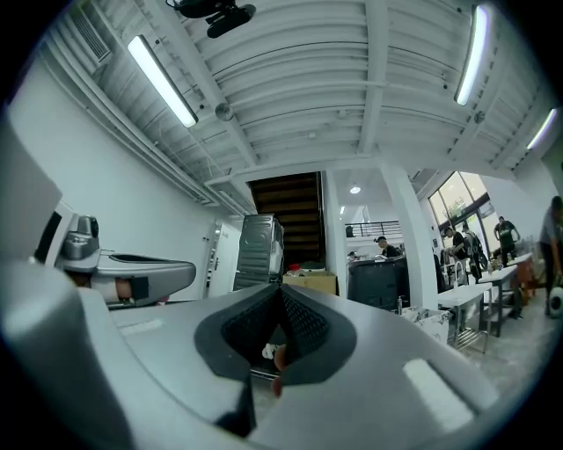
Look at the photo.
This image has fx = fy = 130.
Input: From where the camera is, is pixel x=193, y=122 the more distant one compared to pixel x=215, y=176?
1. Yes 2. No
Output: 2. No
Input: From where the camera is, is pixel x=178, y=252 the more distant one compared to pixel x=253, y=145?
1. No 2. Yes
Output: 2. Yes
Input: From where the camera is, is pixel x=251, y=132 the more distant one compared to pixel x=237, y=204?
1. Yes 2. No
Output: 2. No
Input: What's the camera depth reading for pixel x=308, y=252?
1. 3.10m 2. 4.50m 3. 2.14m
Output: 1. 3.10m
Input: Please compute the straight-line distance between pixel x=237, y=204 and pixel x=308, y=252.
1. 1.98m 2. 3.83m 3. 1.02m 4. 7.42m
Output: 1. 1.98m
